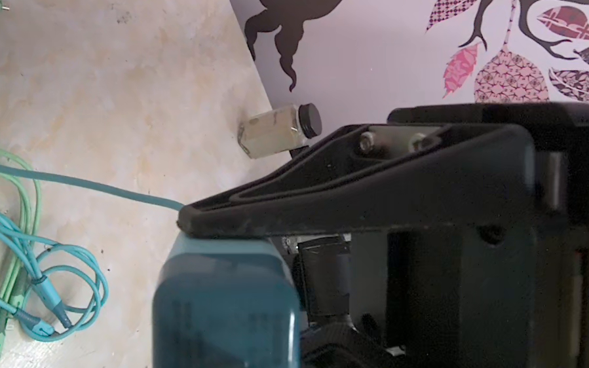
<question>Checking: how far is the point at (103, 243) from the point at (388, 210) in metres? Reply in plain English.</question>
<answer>The 3D distance between the point at (103, 243) and the point at (388, 210) comes to 0.323m.</answer>
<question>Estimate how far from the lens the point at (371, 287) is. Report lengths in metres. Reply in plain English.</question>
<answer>In this image, the depth of the point at (371, 287) is roughly 0.167m.</answer>
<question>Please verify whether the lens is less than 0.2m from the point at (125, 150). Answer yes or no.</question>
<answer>No</answer>
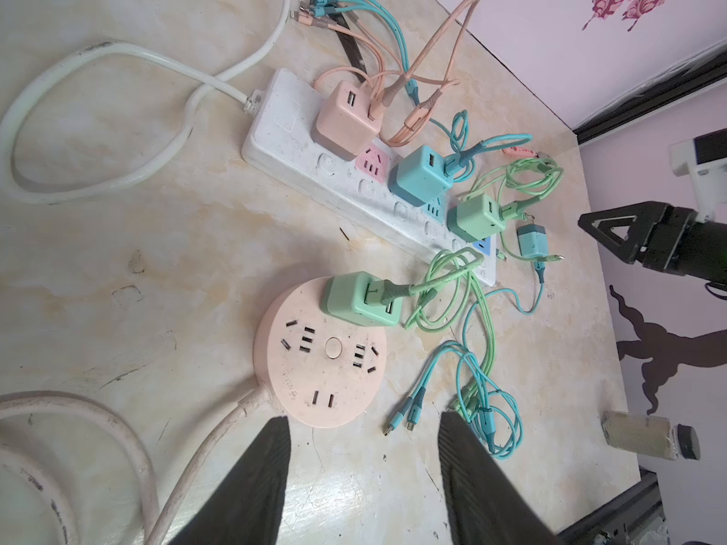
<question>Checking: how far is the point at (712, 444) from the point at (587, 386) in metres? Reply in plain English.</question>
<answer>The 3D distance between the point at (712, 444) and the point at (587, 386) comes to 0.307m.</answer>
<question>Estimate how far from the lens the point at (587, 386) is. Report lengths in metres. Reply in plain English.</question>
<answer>In this image, the depth of the point at (587, 386) is roughly 0.530m.</answer>
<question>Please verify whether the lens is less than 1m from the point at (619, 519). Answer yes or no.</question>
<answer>Yes</answer>
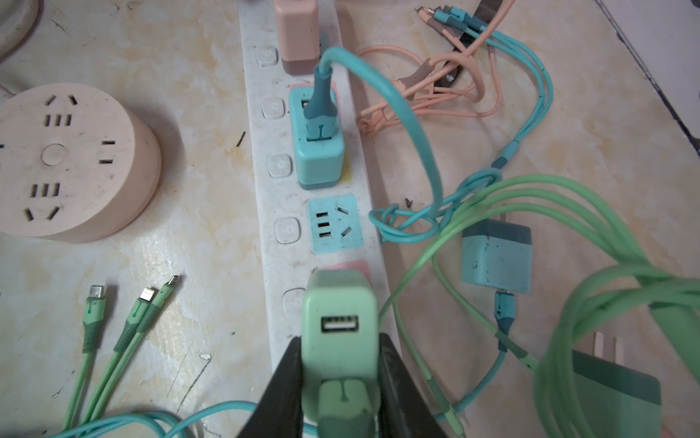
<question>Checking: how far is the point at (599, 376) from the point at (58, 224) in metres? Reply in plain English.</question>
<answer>The 3D distance between the point at (599, 376) and the point at (58, 224) comes to 0.357m.</answer>
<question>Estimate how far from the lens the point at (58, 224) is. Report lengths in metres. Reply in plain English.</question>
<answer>In this image, the depth of the point at (58, 224) is roughly 0.150m.</answer>
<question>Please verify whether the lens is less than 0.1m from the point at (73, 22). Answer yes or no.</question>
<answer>No</answer>
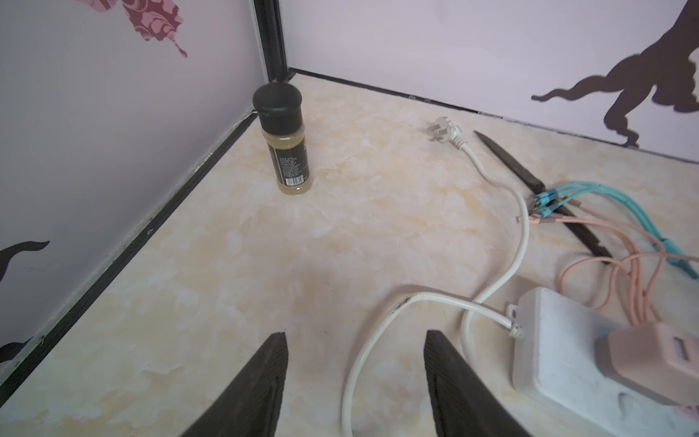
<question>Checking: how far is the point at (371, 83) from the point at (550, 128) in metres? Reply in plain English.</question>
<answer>The 3D distance between the point at (371, 83) and the point at (550, 128) comes to 0.329m.</answer>
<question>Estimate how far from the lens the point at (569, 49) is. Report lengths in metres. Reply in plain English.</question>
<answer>In this image, the depth of the point at (569, 49) is roughly 0.356m.</answer>
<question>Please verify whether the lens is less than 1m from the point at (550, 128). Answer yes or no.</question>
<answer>Yes</answer>
